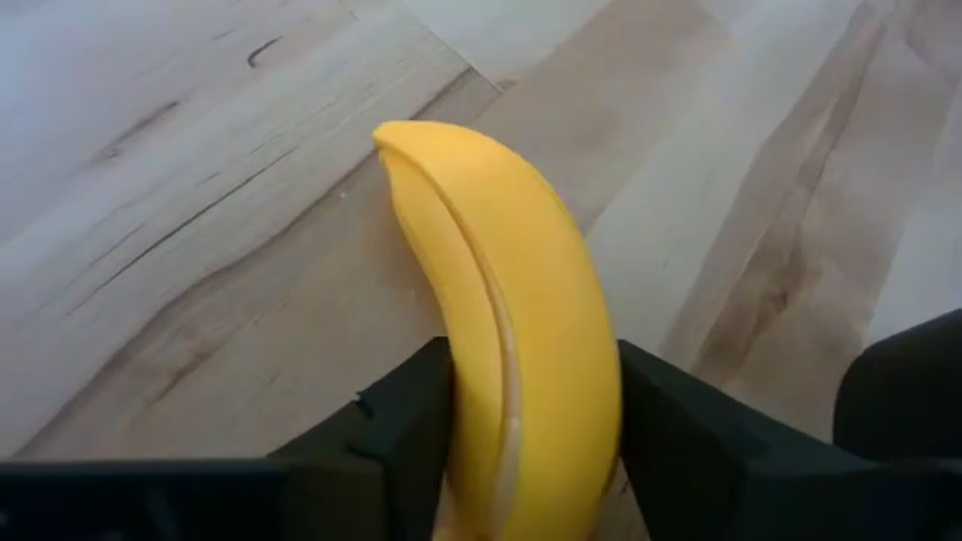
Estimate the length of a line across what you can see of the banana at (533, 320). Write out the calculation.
True size ~ 3.0 cm
Edge pixels: (450, 338), (604, 305)
Apparent size = sqrt((604 - 450)**2 + (338 - 305)**2) = 157 px
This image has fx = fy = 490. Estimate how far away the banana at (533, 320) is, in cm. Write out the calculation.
Distance from the camera = focal length * true size / apparent size = 490 * 3.0 / 157 = 9.4 cm
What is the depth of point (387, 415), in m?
0.070
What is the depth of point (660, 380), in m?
0.082
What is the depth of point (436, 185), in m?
0.092
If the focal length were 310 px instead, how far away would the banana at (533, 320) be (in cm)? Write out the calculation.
Distance from the camera = focal length * true size / apparent size = 310 * 3.0 / 157 = 5.9 cm
